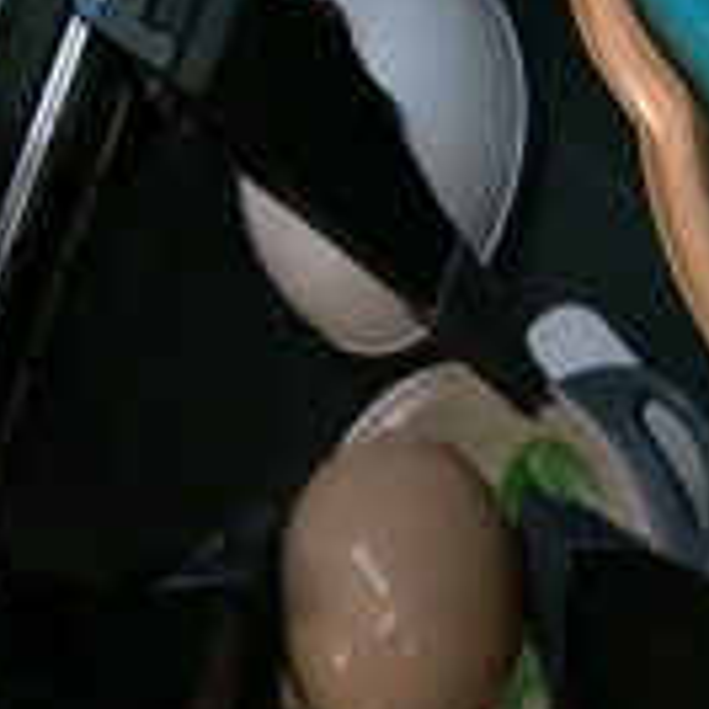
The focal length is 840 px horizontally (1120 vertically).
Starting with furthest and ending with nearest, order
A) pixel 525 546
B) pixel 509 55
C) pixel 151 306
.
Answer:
pixel 151 306, pixel 509 55, pixel 525 546

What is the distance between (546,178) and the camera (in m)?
0.30

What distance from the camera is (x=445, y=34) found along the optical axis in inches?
11.62

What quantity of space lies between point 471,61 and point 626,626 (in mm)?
224

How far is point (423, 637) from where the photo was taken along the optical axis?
11.2cm

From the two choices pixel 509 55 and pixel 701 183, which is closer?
pixel 701 183

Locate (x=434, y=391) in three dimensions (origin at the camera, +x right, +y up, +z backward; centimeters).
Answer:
(2.2, -0.8, -23.0)

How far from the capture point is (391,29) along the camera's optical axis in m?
0.29

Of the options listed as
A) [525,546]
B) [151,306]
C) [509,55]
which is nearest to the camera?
[525,546]

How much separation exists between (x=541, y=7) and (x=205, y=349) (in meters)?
0.20

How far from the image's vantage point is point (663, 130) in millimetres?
160

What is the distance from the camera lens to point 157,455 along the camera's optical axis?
42.5 cm

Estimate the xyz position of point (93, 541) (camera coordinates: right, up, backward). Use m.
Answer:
(-0.142, -0.076, -0.450)

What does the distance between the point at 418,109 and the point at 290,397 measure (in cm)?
12.2

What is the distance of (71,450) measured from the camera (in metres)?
0.48

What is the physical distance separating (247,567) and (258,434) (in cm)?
26.4

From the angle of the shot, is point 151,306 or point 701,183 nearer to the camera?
point 701,183

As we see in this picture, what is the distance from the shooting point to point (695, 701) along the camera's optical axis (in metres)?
0.08

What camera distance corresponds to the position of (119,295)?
473 mm

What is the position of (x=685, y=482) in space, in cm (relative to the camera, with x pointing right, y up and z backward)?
(8.0, -2.3, -20.2)

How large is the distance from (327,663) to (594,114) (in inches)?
8.64

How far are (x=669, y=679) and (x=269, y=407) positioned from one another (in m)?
0.30
